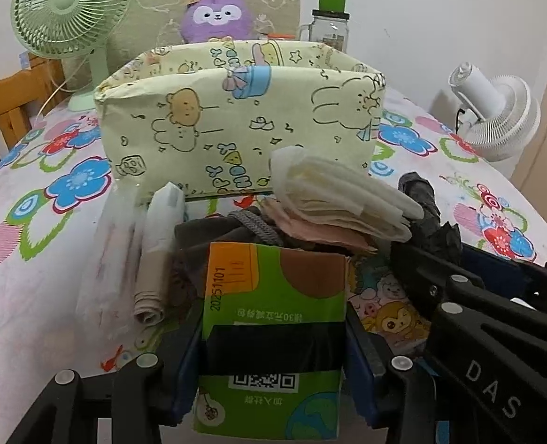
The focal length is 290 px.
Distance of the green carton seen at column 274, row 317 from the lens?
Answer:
96 mm
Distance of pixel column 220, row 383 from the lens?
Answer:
85 mm
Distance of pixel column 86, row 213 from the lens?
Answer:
206 mm
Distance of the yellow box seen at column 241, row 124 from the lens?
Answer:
177 mm
